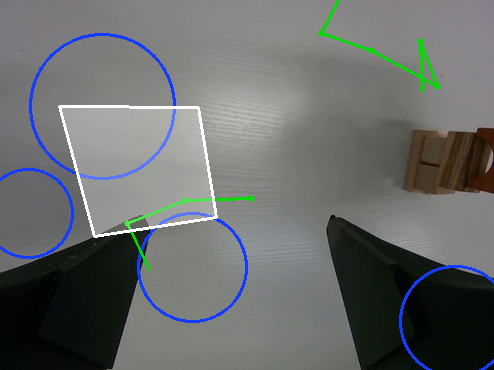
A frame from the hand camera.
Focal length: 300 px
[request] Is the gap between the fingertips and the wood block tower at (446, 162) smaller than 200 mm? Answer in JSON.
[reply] {"estimate": false}
